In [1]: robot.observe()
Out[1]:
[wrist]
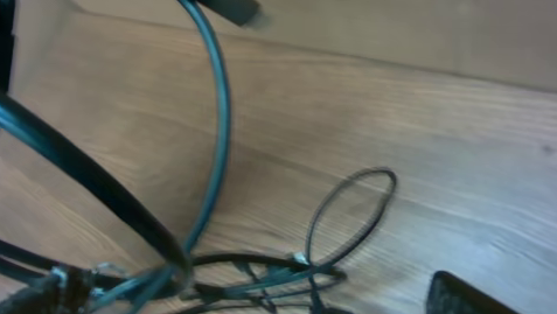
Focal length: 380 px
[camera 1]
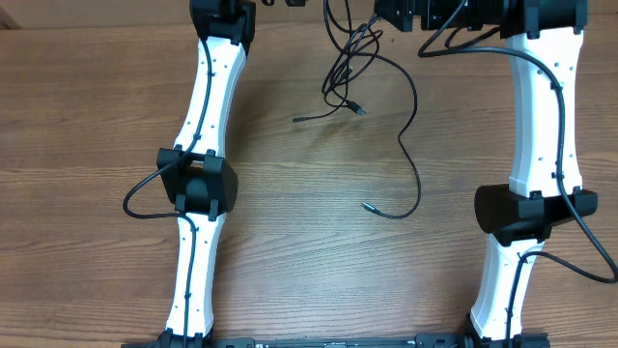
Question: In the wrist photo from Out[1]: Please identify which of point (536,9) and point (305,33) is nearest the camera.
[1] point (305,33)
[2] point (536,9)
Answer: 2

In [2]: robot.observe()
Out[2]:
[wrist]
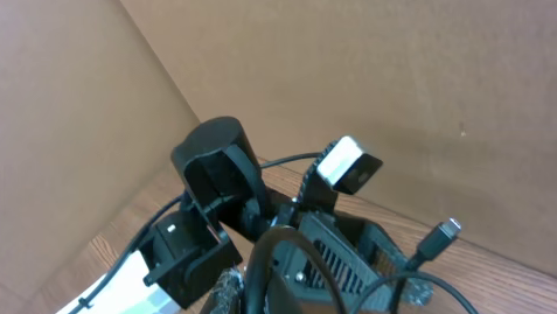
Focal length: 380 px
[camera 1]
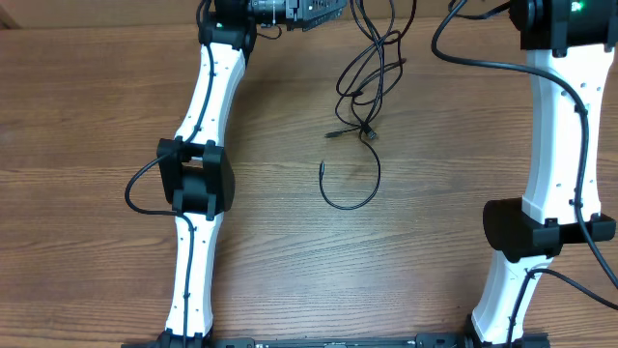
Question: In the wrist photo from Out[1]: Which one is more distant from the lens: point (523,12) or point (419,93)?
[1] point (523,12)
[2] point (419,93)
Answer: 2

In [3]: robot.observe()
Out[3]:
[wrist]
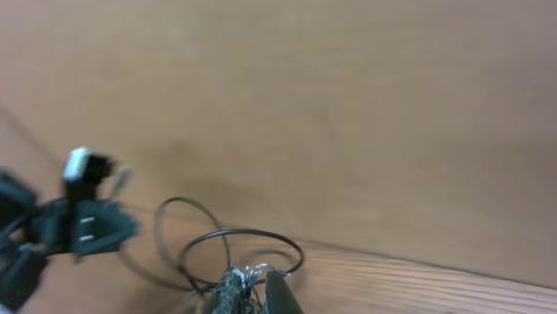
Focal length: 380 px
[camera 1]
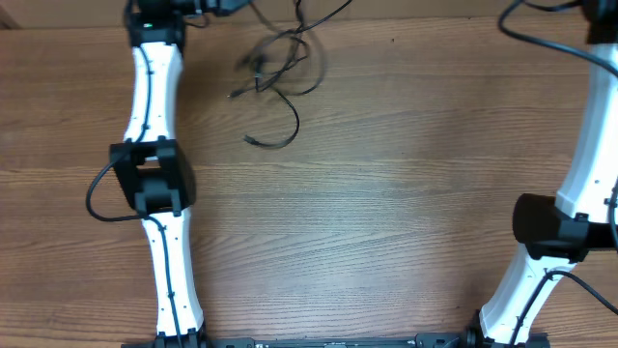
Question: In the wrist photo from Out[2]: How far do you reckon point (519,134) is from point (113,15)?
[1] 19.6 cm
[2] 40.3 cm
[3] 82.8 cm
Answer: 3

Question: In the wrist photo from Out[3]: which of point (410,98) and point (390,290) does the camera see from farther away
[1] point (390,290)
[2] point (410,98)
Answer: 1

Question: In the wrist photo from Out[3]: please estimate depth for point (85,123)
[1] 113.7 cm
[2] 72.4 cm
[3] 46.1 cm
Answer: 2

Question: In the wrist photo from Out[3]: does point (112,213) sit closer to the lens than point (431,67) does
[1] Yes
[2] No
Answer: 2

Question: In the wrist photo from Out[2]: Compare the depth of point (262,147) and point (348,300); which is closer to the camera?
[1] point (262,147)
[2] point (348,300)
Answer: 2

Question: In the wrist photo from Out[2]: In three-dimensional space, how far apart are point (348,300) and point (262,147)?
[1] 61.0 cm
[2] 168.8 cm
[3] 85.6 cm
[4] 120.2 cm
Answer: 1

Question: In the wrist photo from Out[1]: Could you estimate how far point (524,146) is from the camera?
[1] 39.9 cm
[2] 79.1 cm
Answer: 1

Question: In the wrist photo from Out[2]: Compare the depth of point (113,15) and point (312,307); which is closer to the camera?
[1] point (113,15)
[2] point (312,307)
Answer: 2

